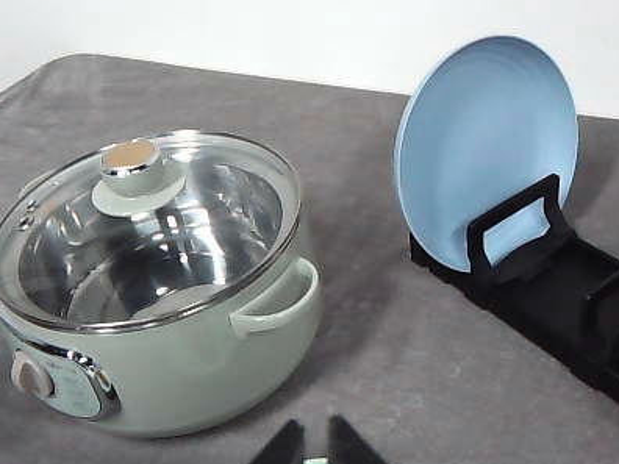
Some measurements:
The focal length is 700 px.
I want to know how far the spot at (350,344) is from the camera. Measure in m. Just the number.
0.601

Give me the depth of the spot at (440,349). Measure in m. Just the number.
0.585

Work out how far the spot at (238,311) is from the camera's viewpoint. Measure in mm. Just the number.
482

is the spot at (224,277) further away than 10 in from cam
Yep

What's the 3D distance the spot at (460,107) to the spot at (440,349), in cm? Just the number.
20.5

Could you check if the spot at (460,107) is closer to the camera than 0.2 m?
Nope

